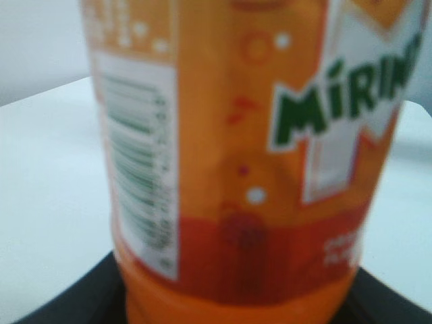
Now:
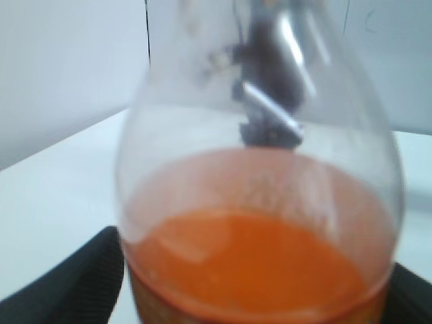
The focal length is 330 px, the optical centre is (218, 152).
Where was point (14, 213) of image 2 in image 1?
out of view
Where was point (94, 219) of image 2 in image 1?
[52, 163]
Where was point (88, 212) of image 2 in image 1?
[45, 157]
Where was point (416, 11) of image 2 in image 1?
out of view
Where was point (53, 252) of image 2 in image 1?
[3, 193]
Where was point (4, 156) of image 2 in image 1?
out of view
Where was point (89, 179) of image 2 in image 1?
[47, 126]
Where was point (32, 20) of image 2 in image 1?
out of view
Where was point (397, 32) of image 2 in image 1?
out of view
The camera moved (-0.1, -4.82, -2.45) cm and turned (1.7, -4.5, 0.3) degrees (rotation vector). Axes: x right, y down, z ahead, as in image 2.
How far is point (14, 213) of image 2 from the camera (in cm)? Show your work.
Match in image 1: out of view, so can't triangulate
Depth by eye ≈ 33.4 cm
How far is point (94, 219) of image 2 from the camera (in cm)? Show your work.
Match in image 1: (52, 163)
Lens distortion: small
Without the rotation = (52, 163) rotated by (-1.7, 4.5, -0.3) degrees = (83, 173)
Shift in y = 173 − 219 = -46 px
Pixels from centre = 173 − 152 = 21 px
Depth = (focal length × move down − pixels from centre × move ahead) / shift = (330 × (-4.82) − 21 × (-2.45)) / (-46) = (-1590.6 − (-51.45)) / (-46) = -1539.15 / (-46) = 33.5 cm
